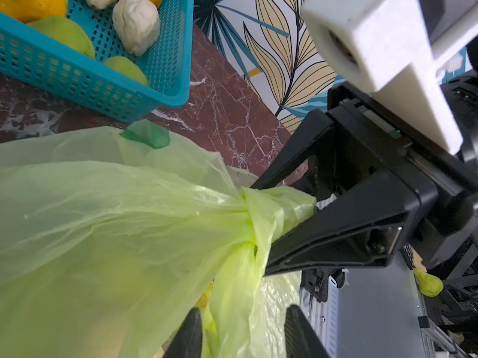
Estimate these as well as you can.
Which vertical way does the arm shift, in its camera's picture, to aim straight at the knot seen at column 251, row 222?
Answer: up
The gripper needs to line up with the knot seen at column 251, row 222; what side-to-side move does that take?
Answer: 0.004 meters to the right
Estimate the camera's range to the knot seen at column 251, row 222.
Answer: 0.127 meters
